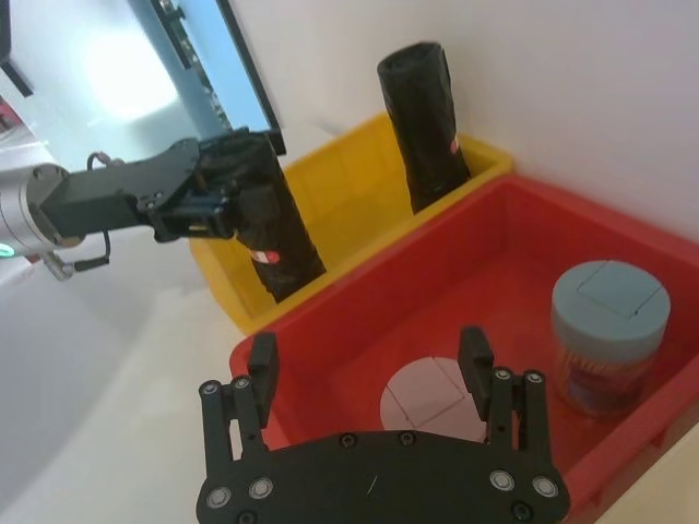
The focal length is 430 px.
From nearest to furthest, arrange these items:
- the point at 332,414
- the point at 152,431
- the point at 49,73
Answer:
the point at 332,414 < the point at 152,431 < the point at 49,73

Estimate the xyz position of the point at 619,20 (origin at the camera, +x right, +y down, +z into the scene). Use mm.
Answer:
(140, -126, 222)

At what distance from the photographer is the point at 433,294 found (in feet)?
1.08

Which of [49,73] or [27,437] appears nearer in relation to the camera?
[27,437]

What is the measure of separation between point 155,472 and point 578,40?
40.1 centimetres

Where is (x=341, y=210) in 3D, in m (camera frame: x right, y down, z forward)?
(-0.011, -0.056, 0.464)

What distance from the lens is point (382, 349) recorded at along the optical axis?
0.32 m

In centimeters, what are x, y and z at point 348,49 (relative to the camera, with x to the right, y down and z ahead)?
(-0.3, -23.8, 47.7)

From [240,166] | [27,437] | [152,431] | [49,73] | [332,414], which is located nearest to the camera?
[240,166]

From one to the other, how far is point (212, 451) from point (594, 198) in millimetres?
285

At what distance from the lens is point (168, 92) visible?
1.84 meters

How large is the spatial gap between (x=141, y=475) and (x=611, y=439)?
31.0 cm

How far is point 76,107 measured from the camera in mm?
1880

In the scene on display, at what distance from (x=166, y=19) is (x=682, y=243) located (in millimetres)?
1452

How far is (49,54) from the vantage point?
1718 mm

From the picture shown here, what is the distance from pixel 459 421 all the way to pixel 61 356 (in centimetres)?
42.6

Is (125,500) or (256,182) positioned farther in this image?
(125,500)

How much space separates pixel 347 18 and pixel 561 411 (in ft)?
1.35

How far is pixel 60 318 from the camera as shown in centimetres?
47.9

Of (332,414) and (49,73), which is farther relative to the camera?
(49,73)

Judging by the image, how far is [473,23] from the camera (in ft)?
1.00

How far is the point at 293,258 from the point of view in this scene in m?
0.29

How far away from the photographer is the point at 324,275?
29.2cm
